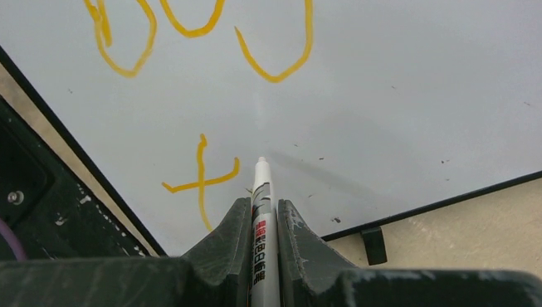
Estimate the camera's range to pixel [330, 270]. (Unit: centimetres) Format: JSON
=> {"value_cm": 7.6}
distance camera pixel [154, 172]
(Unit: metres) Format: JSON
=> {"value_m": 0.221}
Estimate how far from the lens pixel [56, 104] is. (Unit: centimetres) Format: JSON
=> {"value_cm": 19.2}
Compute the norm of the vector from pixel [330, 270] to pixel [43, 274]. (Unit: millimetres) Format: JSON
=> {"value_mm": 56}
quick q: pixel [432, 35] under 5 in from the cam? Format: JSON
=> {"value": false}
